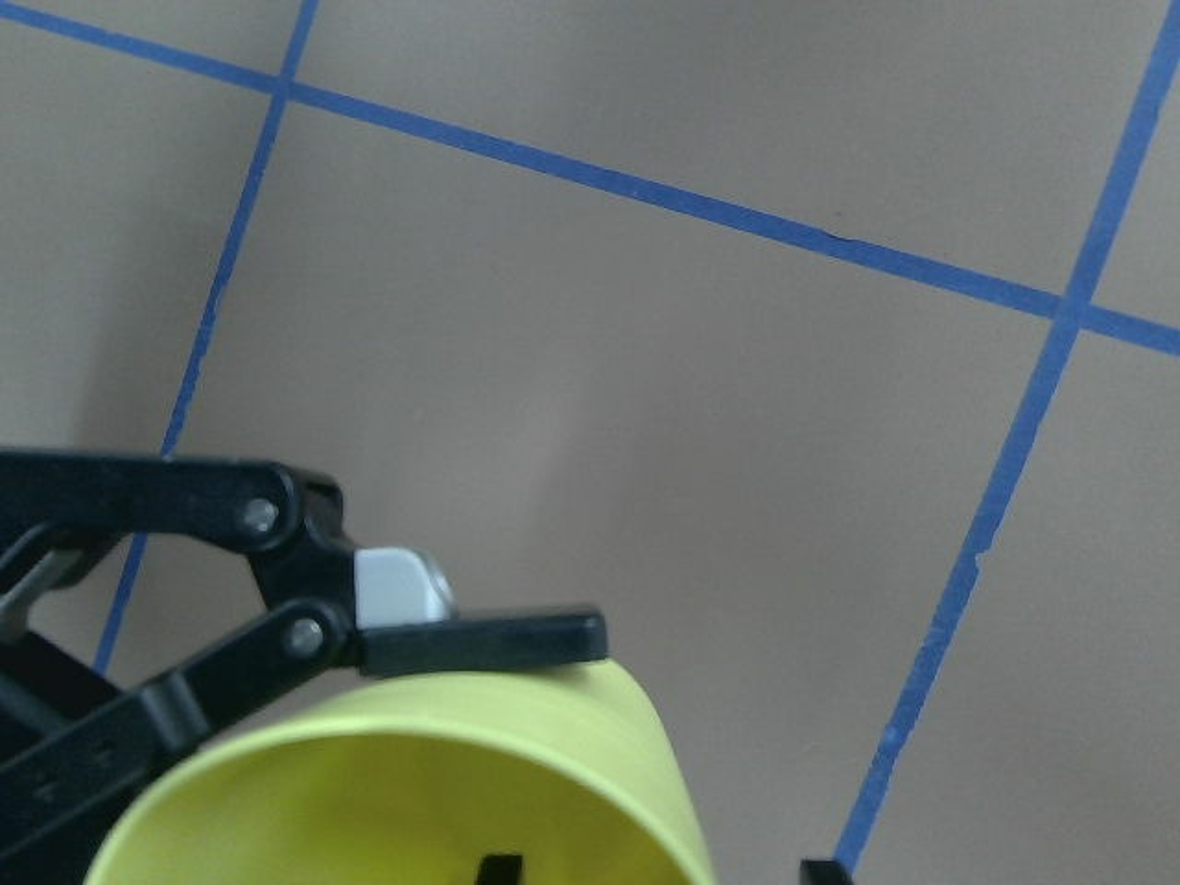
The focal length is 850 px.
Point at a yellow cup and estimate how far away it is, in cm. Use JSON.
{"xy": [412, 778], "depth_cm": 17.9}
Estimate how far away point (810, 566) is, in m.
0.362
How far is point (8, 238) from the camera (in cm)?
51.4
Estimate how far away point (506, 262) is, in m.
0.411
